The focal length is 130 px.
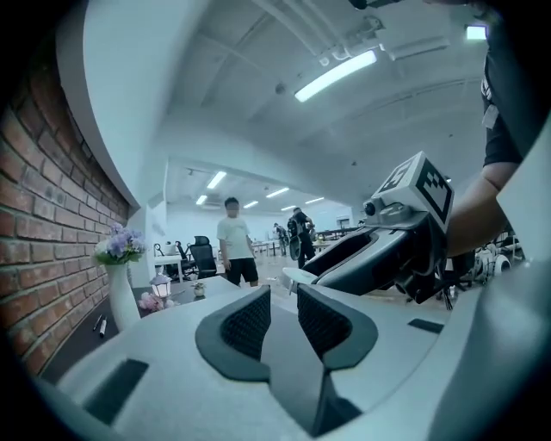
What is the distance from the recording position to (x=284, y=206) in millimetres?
5070

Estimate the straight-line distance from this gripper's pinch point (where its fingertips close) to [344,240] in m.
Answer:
0.098

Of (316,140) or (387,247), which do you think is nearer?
(387,247)

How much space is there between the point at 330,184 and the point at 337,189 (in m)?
0.335

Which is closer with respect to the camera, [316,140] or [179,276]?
[179,276]

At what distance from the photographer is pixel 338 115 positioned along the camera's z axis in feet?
6.529

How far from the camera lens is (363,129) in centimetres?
228.1

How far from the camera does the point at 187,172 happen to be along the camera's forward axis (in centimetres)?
304.0

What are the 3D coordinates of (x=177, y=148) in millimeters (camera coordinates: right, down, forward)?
(-1316, -943, 1311)

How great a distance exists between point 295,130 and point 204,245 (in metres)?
2.830

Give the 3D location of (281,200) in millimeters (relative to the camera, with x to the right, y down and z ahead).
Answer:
(77, -801, 4966)

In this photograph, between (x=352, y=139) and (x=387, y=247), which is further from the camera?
(x=352, y=139)

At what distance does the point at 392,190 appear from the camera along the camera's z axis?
120 millimetres

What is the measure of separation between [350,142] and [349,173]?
1.293 m

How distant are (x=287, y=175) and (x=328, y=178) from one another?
1707 mm

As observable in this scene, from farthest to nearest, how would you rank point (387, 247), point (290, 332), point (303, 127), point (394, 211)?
1. point (303, 127)
2. point (290, 332)
3. point (394, 211)
4. point (387, 247)

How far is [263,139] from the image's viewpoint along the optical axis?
2.324 meters

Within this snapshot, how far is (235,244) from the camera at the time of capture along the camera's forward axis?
1.688m

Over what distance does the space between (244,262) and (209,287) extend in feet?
3.377

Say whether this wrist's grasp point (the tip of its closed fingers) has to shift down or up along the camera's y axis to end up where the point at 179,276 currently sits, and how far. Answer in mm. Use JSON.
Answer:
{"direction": "down", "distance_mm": 973}

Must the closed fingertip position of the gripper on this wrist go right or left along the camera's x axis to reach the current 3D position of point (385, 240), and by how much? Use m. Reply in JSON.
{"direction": "right", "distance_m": 0.094}

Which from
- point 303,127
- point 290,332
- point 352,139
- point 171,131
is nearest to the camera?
point 290,332

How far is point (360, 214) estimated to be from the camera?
13.760ft

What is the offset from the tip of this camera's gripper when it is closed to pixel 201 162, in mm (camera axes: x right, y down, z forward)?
(-1080, -870, 1456)

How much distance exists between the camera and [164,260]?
6.139 ft

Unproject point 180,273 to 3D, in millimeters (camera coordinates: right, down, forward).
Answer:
(-1838, 979, 1989)

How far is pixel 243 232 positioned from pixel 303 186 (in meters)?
1.930
